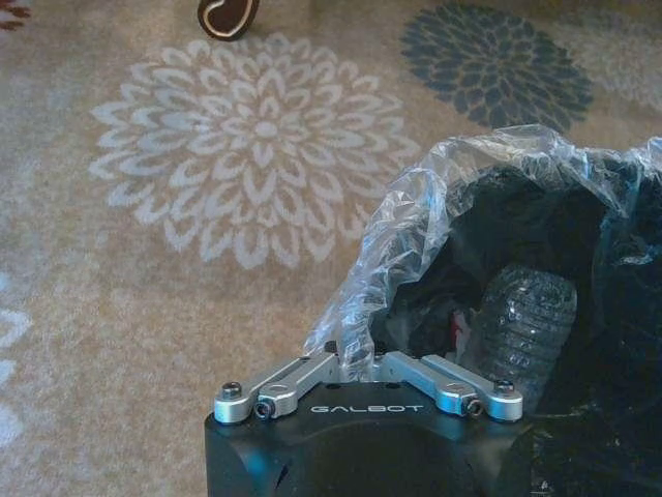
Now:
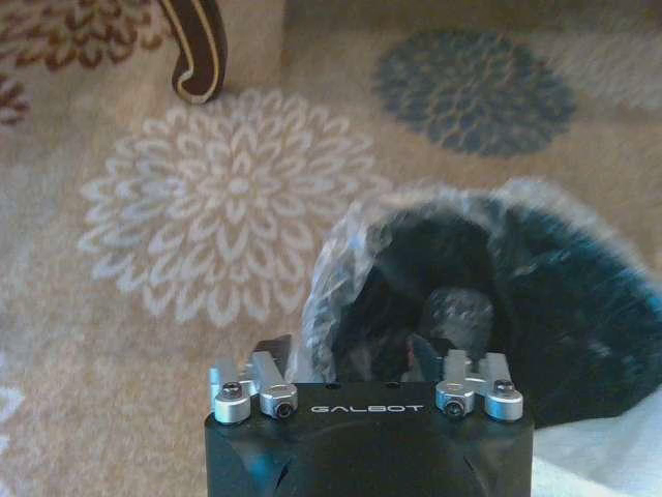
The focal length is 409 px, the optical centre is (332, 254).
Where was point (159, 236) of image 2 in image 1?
[181, 170]
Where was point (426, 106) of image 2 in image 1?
[454, 76]
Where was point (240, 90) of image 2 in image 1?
[267, 33]
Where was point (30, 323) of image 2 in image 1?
[37, 245]
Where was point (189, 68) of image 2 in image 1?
[219, 0]
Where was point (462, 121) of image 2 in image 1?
[488, 96]
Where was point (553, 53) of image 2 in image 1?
[573, 44]
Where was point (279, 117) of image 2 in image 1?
[308, 66]
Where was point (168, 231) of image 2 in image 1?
[190, 166]
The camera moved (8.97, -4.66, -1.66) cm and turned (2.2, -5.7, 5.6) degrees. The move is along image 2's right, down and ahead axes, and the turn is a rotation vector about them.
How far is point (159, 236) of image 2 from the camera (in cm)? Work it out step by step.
Same point in image 1: (181, 170)
Lens distortion: small
Corrected for the turn = (181, 170) rotated by (-2.2, 5.7, -5.6) degrees = (220, 201)
Disparity in x = 220 - 159 = 61 px
Pixels from centre = 220 - 332 = -112 px
Depth = (focal length · move right - pixels from centre · move ahead) / disparity = (409 · 8.97 - (-112) · (-1.66)) / 61 = (3668.73 - 185.92) / 61 = 3482.81 / 61 = 57.1 cm
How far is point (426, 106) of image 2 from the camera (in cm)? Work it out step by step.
Same point in image 1: (454, 76)
Lens distortion: small
Corrected for the turn = (454, 76) rotated by (-2.2, 5.7, -5.6) degrees = (479, 76)
Disparity in x = 479 - 426 = 53 px
Pixels from centre = 479 - 332 = 147 px
Depth = (focal length · move right - pixels from centre · move ahead) / disparity = (409 · 8.97 - 147 · (-1.66)) / 53 = (3668.73 - (-244.02)) / 53 = 3912.75 / 53 = 73.8 cm
